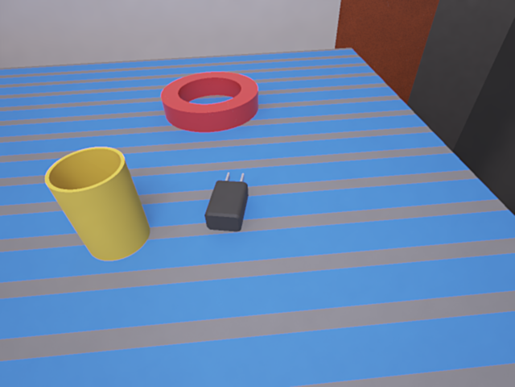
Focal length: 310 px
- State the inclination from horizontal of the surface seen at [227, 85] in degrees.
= 90
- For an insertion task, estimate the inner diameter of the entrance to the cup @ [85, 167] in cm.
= 4.2
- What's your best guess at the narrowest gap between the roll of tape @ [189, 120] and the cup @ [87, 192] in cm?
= 13.2
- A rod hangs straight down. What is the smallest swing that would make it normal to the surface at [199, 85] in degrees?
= 90
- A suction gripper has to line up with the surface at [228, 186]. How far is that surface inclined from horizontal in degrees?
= 0
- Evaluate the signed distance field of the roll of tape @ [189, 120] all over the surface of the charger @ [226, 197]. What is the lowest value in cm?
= 9.2
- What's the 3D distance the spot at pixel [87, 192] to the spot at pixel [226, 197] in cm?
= 9.5
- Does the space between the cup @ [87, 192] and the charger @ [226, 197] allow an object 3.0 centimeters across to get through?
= yes
